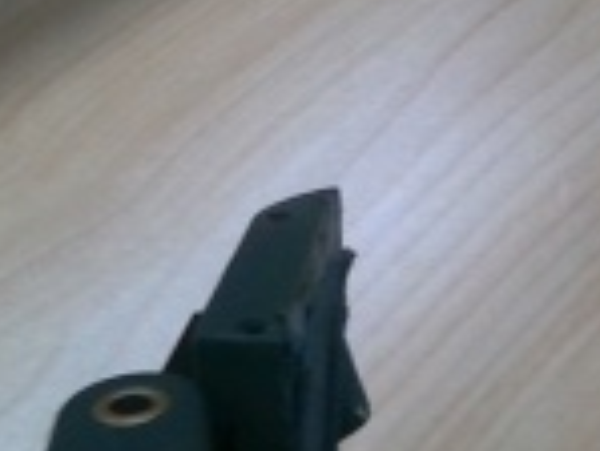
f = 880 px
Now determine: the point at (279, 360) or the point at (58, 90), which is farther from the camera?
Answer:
point at (58, 90)
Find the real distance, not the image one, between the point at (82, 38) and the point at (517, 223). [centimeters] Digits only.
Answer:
11.3
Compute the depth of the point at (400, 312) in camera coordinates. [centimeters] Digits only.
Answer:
19.5
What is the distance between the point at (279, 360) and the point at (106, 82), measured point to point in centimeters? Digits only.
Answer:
15.1
